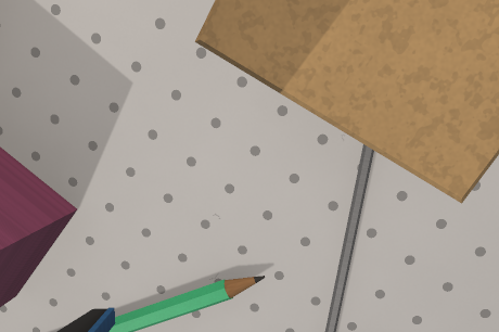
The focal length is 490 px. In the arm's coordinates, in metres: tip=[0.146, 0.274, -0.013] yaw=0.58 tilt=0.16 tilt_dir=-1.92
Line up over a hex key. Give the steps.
Hex key: pixel (345, 269)
Where the gripper would land: (317, 248)
Gap right in the image ~ 0.011 m
Gap up in the image ~ -0.006 m
Image right, in the arm's axes = (cos(yaw), sin(yaw)) = (cos(0.58), sin(0.58)) = (0.836, 0.548)
Image up, in the arm's axes = (-sin(yaw), cos(yaw)) = (-0.548, 0.836)
Move = gap right * image right + gap up * image up = 0.011 * (0.836, 0.548) + (-0.006) * (-0.548, 0.836) = (0.012, 0.001) m
New position = tip + move = (0.146, 0.274) + (0.012, 0.001) = (0.158, 0.275) m
Distance to move = sqrt(0.012**2 + 0.001**2) = 0.012 m
Lined up already (within 0.02 m)? 0.012 < 0.02, so yes
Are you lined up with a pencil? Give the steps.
Pencil: pixel (154, 314)
Where the gripper would land: (317, 248)
Gap right in the image ~ -0.059 m
Gap up in the image ~ -0.027 m
Image right, in the arm's axes = (cos(yaw), sin(yaw)) = (cos(0.58), sin(0.58)) = (0.836, 0.548)
Image up, in the arm's axes = (-sin(yaw), cos(yaw)) = (-0.548, 0.836)
Move = gap right * image right + gap up * image up = -0.059 * (0.836, 0.548) + (-0.027) * (-0.548, 0.836) = (-0.035, -0.055) m
New position = tip + move = (0.146, 0.274) + (-0.035, -0.055) = (0.111, 0.219) m
Distance to move = sqrt((-0.035)**2 + (-0.055)**2) = 0.065 m
Lined up (within 0.02 m)? 0.065 >= 0.02, so no
